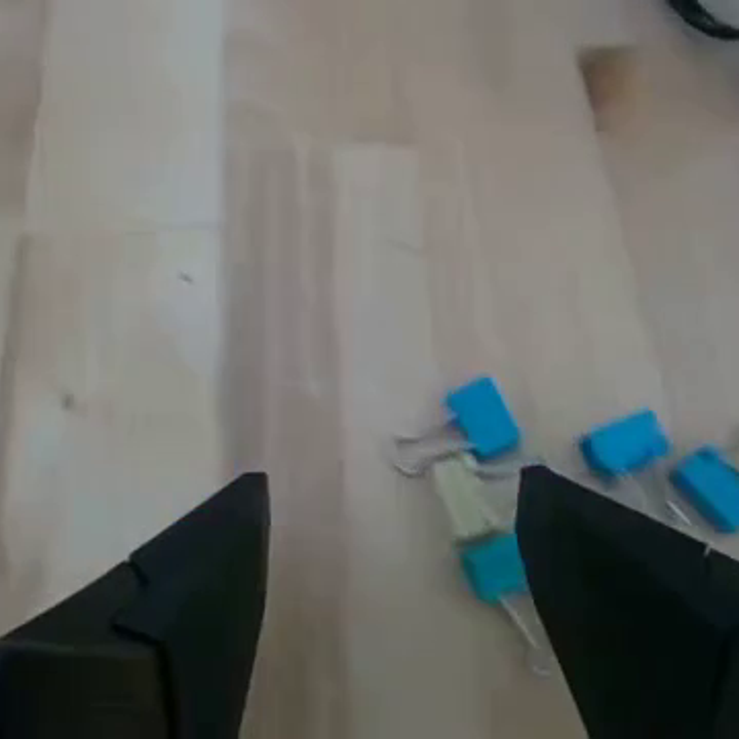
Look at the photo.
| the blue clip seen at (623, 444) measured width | 1.0 cm |
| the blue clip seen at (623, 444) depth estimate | 12.9 cm |
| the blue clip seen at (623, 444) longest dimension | 1.6 cm |
